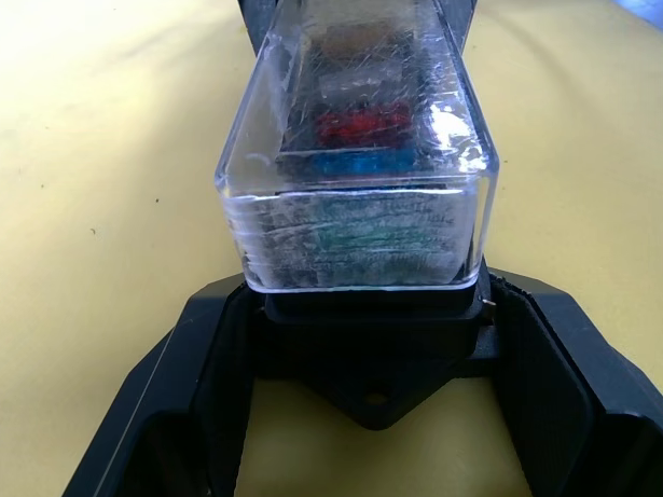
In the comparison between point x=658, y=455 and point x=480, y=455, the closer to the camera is point x=658, y=455.
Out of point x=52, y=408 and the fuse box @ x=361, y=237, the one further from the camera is point x=52, y=408.
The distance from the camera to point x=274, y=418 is 8.6 cm.
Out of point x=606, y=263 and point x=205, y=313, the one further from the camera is point x=606, y=263.
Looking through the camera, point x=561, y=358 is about 6.1 cm away.
